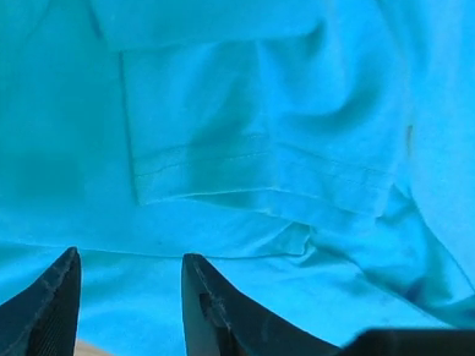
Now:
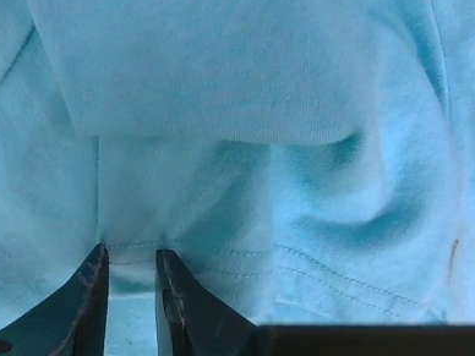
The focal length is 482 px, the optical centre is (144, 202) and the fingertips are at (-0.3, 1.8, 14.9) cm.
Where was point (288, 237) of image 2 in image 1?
[278, 133]
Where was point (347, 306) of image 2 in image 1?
[330, 185]
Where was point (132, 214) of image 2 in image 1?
[156, 119]
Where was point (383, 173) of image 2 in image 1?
[345, 66]
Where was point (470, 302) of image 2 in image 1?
[429, 182]
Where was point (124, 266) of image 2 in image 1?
[158, 173]
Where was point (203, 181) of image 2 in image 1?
[209, 86]
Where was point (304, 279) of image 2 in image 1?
[294, 168]
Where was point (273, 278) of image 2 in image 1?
[271, 171]
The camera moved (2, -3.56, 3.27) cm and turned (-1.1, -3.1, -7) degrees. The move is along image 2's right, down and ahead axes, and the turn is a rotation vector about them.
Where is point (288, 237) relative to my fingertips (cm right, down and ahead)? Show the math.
In image 1: (278, 133)
Lens distortion: small
Without the rotation = (278, 133) rotated by (1.1, 3.1, 7) degrees = (315, 141)
Disparity in y = 141 − 237 = -96 px
Pixels from centre = 141 − 202 = -61 px
Depth = (focal length × move down − pixels from centre × move ahead) / disparity = (482 × (-3.56) − (-61) × 3.27) / (-96) = (-1715.92 − (-199.47)) / (-96) = -1516.45 / (-96) = 15.8 cm
Right of the camera = (x − centre x) × depth / focal length = (288 − 144) × 15.8 / 482 = 4.7 cm
Down from the camera = (y − centre y) × depth / focal length = (237 − 202) × 15.8 / 482 = 1.1 cm
Offset = (right, down, depth) − fingertips = (4.7, 1.1, 15.8) − (-0.3, 1.8, 14.9) = (5.0, -0.7, 0.9) cm
Is that point where the fingertips would close? no
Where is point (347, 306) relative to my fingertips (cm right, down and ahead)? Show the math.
In image 1: (330, 185)
Lens distortion: small
Without the rotation = (330, 185) rotated by (1.1, 3.1, 7) degrees = (362, 200)
Disparity in y = 200 − 306 = -106 px
Pixels from centre = 200 − 202 = -2 px
Depth = (focal length × move down − pixels from centre × move ahead) / disparity = (482 × (-3.56) − (-2) × 3.27) / (-106) = (-1715.92 − (-6.54)) / (-106) = -1709.38 / (-106) = 16.1 cm
Right of the camera = (x − centre x) × depth / focal length = (347 − 144) × 16.1 / 482 = 6.8 cm
Down from the camera = (y − centre y) × depth / focal length = (306 − 202) × 16.1 / 482 = 3.5 cm
Offset = (right, down, depth) − fingertips = (6.8, 3.5, 16.1) − (-0.3, 1.8, 14.9) = (7.1, 1.7, 1.2) cm
Is that point where the fingertips would close? no
